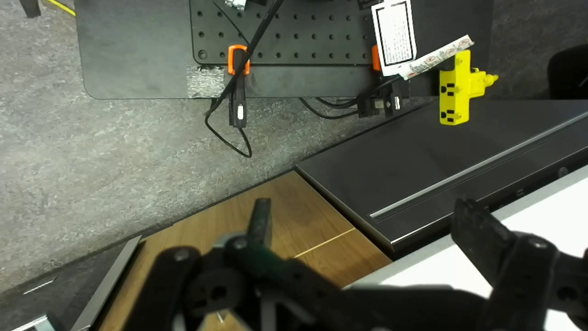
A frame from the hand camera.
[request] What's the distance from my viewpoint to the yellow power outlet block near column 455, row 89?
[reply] 495 mm
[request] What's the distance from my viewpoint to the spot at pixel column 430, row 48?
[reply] 511 mm
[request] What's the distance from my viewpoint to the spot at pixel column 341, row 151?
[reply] 1107 mm
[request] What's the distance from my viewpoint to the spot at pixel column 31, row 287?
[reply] 1043 mm
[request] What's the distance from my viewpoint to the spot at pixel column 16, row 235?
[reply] 1172 mm
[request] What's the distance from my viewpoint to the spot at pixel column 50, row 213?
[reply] 1178 mm
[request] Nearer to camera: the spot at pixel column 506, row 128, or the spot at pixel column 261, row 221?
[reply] The spot at pixel column 261, row 221
